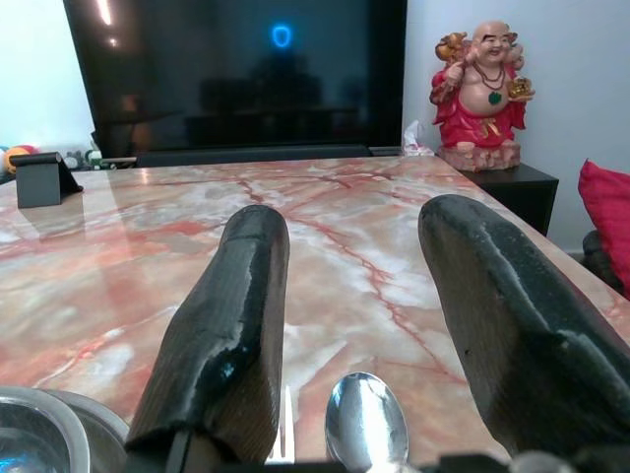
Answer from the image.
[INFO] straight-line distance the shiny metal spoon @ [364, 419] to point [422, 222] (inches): 5
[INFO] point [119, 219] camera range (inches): 22
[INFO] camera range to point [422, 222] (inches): 4
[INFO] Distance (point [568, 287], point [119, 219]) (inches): 23
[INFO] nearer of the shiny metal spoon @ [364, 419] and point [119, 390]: shiny metal spoon @ [364, 419]
